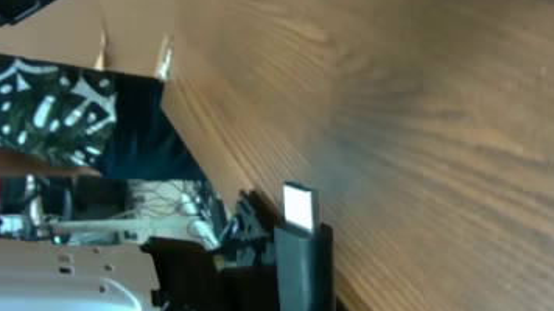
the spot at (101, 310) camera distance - 35.3 centimetres.
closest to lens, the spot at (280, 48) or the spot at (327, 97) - The spot at (327, 97).
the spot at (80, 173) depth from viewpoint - 107.9 centimetres.
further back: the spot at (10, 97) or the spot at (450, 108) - The spot at (10, 97).
